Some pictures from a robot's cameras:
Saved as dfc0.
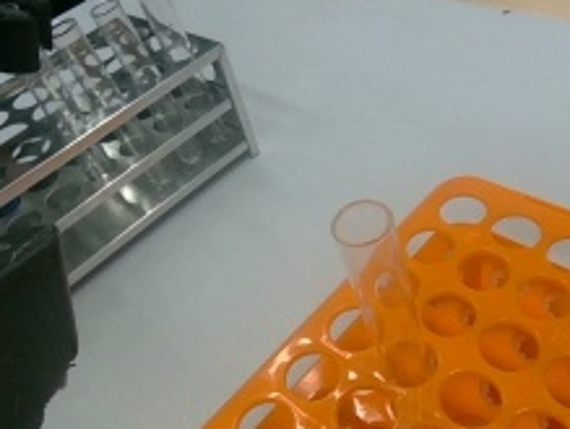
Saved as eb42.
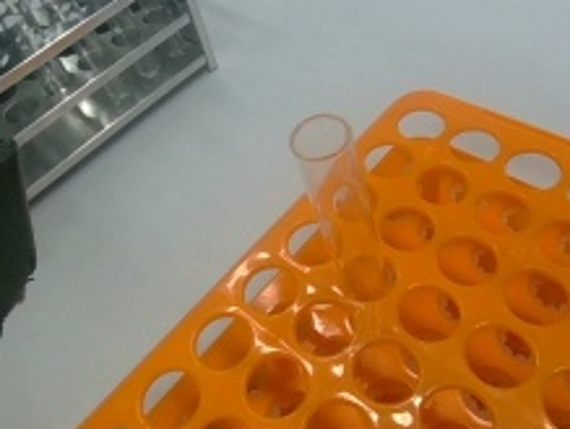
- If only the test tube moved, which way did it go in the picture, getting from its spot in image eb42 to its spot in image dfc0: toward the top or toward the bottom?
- Toward the bottom
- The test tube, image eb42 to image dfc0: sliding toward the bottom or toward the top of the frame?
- Toward the bottom
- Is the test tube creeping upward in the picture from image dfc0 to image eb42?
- Yes
